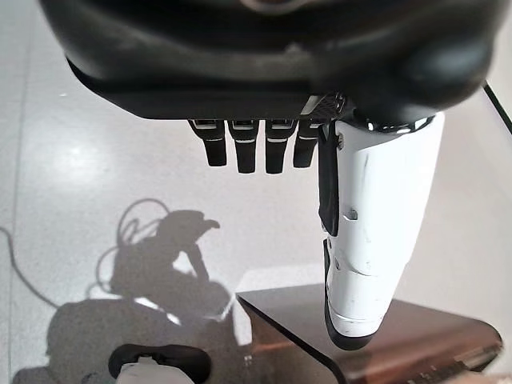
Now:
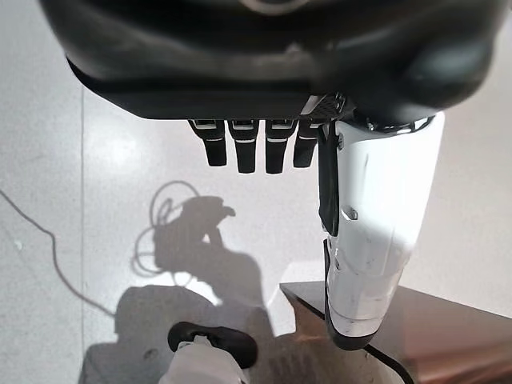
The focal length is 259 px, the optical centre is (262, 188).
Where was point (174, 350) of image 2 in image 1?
[115, 376]
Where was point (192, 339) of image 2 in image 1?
[136, 360]
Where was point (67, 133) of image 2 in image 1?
[1, 138]
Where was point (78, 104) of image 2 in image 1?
[17, 108]
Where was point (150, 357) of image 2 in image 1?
[88, 381]
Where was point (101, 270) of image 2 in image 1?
[33, 287]
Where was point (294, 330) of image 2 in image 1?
[250, 341]
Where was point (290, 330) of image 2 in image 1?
[245, 341]
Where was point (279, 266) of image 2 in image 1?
[234, 275]
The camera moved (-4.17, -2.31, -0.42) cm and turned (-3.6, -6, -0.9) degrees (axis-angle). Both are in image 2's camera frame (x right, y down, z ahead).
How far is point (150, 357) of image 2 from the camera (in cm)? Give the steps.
Same point in image 1: (88, 381)
Lens distortion: small
Corrected for the turn = (88, 381) rotated by (3.6, 6, 0.9) degrees = (128, 344)
Parallax in x = 128 - 150 = -22 px
Pixels from centre = 128 - 262 = -134 px
Depth = (focal length × move right - pixels from centre × move ahead) / parallax = (259 × (-4.17) - (-134) × (-0.42)) / (-22) = (-1080.03 - 56.28) / (-22) = -1136.31 / (-22) = 51.7 cm
